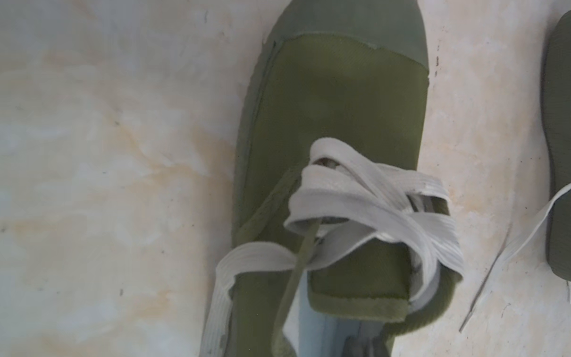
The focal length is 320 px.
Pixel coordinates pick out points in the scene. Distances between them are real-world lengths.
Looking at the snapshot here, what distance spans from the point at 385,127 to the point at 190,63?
0.311ft

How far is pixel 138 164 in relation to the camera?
0.513ft

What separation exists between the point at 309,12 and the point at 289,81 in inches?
1.21

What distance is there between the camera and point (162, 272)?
0.547ft

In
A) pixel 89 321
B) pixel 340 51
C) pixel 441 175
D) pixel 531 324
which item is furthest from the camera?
pixel 531 324

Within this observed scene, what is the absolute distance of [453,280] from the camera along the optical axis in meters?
0.116

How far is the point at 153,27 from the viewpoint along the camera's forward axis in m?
0.150

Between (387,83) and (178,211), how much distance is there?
4.54 inches

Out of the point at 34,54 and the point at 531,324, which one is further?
the point at 531,324

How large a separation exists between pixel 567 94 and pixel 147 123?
32.0 cm

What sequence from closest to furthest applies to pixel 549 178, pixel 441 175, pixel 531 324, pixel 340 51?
pixel 340 51, pixel 441 175, pixel 549 178, pixel 531 324

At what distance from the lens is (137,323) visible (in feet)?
0.545

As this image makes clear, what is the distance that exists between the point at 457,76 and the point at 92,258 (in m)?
0.242

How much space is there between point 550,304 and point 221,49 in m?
0.421

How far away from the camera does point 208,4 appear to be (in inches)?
6.12

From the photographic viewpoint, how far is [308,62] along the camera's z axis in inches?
5.42

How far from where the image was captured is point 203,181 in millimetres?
167

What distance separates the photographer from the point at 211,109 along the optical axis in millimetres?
163

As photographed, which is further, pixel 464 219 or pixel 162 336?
pixel 464 219

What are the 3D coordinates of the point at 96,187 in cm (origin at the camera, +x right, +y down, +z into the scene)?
(-7.6, 0.3, 15.3)

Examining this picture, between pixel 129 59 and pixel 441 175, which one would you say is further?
pixel 441 175

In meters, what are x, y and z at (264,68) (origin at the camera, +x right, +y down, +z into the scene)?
(-0.007, -0.045, 0.142)

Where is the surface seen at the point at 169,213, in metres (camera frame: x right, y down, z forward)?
(-0.051, 0.015, 0.164)
